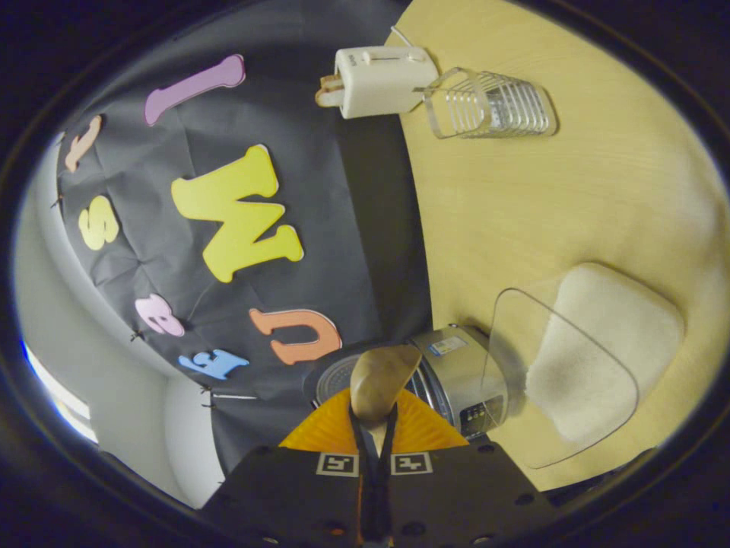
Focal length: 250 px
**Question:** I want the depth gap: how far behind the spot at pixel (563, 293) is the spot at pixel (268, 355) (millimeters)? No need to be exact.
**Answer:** 635 millimeters

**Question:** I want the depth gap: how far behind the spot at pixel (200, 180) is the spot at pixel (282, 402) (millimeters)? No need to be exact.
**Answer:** 473 millimeters

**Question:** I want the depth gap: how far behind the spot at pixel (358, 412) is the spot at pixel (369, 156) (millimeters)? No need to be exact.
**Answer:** 479 millimeters

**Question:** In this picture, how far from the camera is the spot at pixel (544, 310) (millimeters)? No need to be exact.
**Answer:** 289 millimeters

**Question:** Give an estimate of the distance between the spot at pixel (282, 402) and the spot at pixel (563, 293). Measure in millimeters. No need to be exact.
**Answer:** 1161 millimeters

